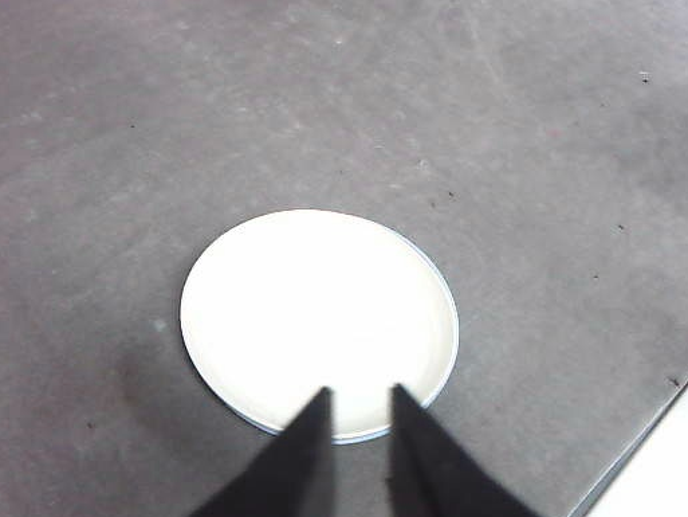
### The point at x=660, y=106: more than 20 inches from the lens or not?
Yes.

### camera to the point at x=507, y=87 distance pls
27.3 inches.

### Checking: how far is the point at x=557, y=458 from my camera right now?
17.0 inches.

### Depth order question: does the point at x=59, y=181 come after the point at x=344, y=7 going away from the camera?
No.

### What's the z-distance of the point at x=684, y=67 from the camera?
29.8 inches.

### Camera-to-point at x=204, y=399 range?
17.0 inches.

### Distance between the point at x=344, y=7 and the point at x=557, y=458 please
22.7 inches.

